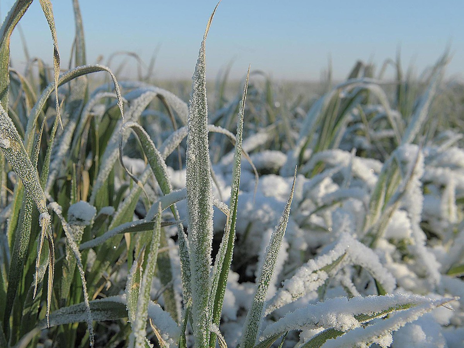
What's the actual width across the sunlit grass blade at x=116, y=136 in mm?
10 mm.
